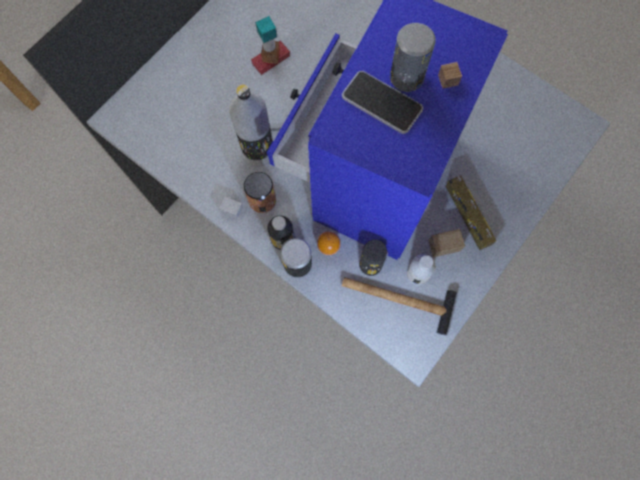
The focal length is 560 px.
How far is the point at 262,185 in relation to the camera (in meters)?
1.383

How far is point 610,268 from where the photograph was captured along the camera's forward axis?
2.232 metres

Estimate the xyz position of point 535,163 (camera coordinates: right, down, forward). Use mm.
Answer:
(582, -207, 1513)

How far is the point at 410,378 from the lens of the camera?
1.356 metres

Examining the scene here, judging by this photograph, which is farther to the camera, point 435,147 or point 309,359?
point 309,359

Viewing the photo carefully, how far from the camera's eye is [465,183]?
145.4 centimetres

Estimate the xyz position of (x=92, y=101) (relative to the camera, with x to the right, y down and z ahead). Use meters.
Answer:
(-0.619, -0.377, 1.525)

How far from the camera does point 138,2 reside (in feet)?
4.701

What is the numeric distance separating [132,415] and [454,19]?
5.748ft

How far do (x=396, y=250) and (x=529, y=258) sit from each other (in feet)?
3.592

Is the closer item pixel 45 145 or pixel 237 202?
pixel 237 202

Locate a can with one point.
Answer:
[412,56]

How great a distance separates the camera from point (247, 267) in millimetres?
2243

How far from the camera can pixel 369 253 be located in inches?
51.23

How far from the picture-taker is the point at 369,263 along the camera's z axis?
1.314 meters

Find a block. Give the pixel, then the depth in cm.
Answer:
[271, 54], 154.1 cm

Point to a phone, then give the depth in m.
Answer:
(382, 102), 1.050 m

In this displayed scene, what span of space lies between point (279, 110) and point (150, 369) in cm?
115.6

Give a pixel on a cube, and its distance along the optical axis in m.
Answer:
[266, 29], 1.452 m

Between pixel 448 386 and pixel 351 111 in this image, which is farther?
pixel 448 386

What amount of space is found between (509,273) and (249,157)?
1258mm
